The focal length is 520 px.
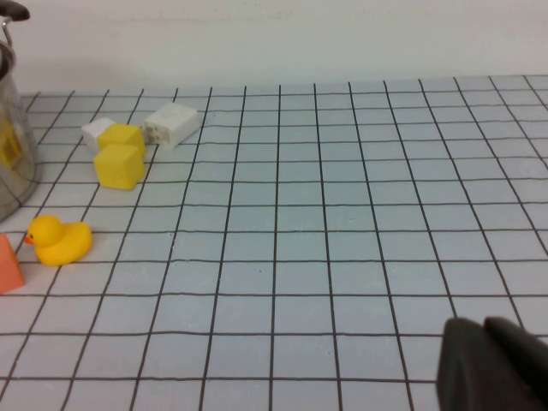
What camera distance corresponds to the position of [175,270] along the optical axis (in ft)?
1.527

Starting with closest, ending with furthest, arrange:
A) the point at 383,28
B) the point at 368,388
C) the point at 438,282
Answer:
the point at 368,388 → the point at 438,282 → the point at 383,28

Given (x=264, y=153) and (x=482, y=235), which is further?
(x=264, y=153)

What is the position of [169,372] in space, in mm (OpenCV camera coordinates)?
(-75, 115, 383)

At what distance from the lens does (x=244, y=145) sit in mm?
621

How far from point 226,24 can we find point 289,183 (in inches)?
10.98

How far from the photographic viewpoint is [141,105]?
0.713 metres

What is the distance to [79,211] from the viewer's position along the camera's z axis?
53.7 cm

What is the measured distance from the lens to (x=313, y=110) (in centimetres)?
68.2

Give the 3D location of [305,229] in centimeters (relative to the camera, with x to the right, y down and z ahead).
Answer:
(3.2, 1.2, 50.1)

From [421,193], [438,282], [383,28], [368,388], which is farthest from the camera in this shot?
[383,28]

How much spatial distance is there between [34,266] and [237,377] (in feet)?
0.739

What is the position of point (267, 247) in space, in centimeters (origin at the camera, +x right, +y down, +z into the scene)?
(-0.4, 2.9, 48.2)

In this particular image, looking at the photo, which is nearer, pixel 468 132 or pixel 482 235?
pixel 482 235

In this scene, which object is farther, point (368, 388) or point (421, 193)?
point (421, 193)

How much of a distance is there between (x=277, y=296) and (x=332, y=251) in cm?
7.4

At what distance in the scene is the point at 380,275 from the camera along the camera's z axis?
1.481 ft

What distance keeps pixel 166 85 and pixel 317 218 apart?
1.230ft

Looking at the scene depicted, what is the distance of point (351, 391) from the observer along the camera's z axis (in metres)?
0.366

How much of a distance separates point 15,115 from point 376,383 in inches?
16.61

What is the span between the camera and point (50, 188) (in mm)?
569

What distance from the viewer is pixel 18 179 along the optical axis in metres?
0.541

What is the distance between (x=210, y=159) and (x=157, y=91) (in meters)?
0.206
